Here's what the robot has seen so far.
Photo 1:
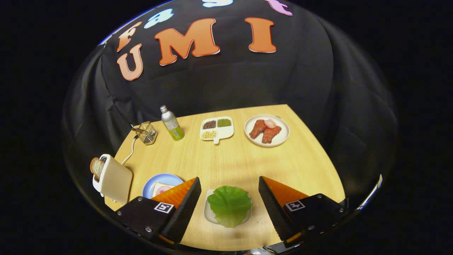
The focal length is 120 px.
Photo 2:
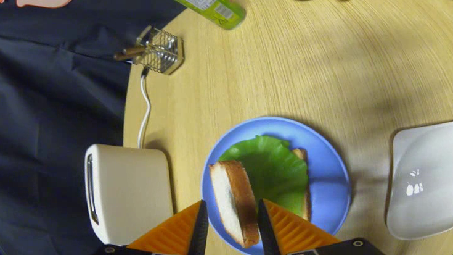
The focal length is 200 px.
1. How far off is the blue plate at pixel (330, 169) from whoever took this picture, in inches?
approximately 7.3 inches
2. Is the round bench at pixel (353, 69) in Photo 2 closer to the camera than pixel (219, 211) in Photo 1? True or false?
true
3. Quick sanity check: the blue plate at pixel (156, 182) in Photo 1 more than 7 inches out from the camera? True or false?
true
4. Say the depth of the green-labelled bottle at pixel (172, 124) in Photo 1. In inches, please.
approximately 18.2 inches
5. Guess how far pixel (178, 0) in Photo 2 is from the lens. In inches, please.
approximately 10.1 inches
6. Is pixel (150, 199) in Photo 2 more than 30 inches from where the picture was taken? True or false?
false
